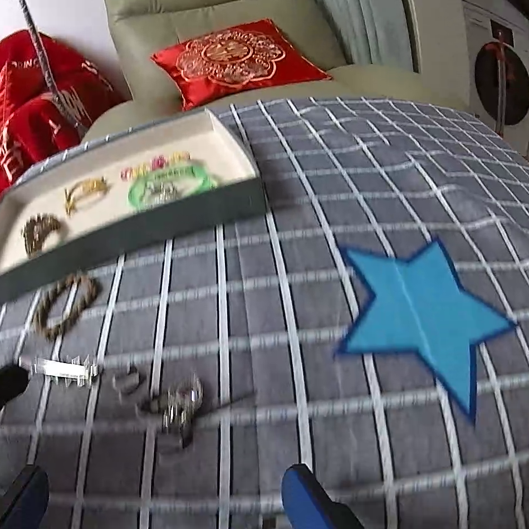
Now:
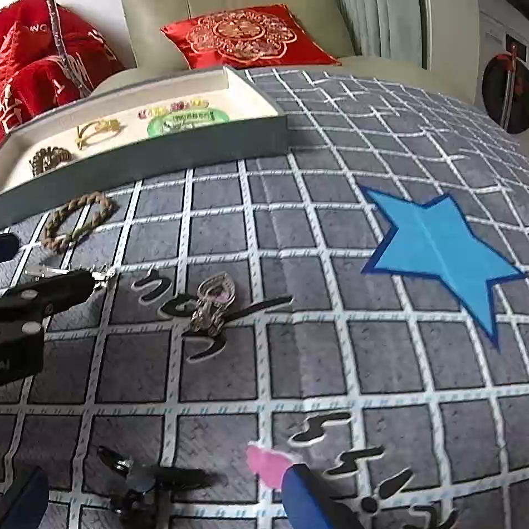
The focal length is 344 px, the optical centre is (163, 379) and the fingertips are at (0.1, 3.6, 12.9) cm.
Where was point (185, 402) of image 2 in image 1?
[157, 499]
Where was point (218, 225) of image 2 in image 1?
[192, 312]
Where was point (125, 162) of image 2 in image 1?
[106, 240]
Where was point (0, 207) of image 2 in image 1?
out of view
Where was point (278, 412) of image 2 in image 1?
[235, 511]
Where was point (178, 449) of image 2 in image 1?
out of view
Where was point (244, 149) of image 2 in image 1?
[222, 213]
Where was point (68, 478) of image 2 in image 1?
out of view
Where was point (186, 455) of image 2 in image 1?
out of view
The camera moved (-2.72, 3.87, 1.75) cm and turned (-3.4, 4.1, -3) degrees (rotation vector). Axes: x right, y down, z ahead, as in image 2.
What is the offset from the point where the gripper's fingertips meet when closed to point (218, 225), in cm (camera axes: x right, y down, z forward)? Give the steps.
In image 1: (192, 312)
Lens distortion: too large to triangulate
Estimated depth ≈ 18.9 cm
Right of the camera ≈ 3.3 cm
Down from the camera ≈ -9.2 cm
From the fingertips = (right, down, depth) - fingertips = (3.3, -9.2, 18.9) - (0.1, 3.6, 12.9) = (3.2, -12.8, 6.0) cm
Between the fingers? no
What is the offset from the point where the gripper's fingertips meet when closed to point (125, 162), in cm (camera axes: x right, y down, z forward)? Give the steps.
In image 1: (106, 240)
Lens distortion: too large to triangulate
Estimated depth ≈ 21.5 cm
Right of the camera ≈ -2.8 cm
Down from the camera ≈ -16.0 cm
From the fingertips = (right, down, depth) - fingertips = (-2.8, -16.0, 21.5) - (0.1, 3.6, 12.9) = (-2.9, -19.6, 8.6) cm
Between the fingers? no
